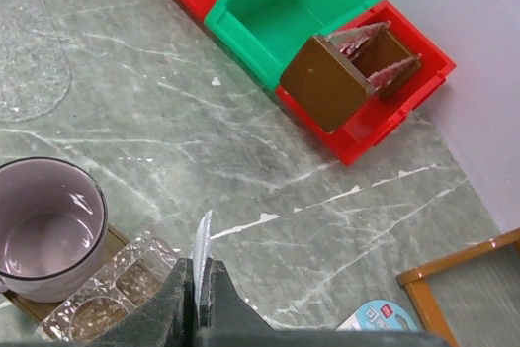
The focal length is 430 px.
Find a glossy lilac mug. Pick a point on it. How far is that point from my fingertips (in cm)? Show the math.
Where the fingertips would meet: pixel (202, 271), depth ≈ 14.9 cm
Glossy lilac mug: pixel (35, 210), depth ≈ 35.0 cm
Ahead = object depth − fingertip depth = 35.0 − 14.9 = 20.1 cm
Right of the fingertips ≈ -14.5 cm
Down from the fingertips ≈ -2.5 cm
Total distance = √(ahead² + right² + down²) = √(20.1² + (-14.5)² + (-2.5)²) = 24.9 cm
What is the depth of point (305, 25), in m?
0.58
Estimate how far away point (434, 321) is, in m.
0.43
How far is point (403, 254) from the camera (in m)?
0.48
